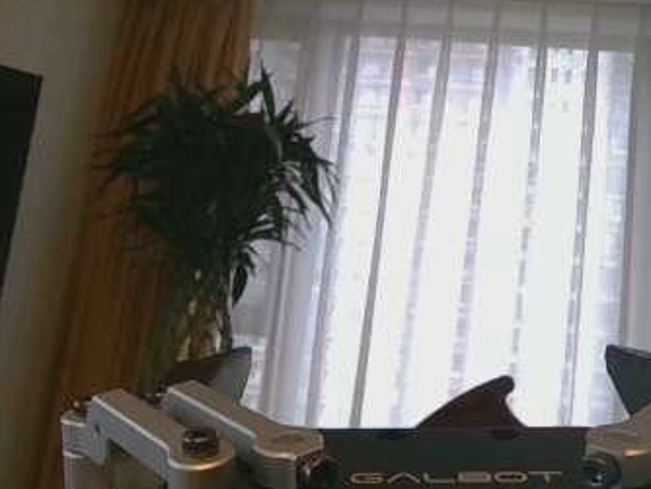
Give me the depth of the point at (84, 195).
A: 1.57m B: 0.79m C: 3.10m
C
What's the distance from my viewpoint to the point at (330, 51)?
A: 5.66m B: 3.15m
B
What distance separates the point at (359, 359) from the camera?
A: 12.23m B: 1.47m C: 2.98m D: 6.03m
C
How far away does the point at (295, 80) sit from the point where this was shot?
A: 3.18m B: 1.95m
A
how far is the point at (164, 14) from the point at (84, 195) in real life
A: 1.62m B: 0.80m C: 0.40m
B
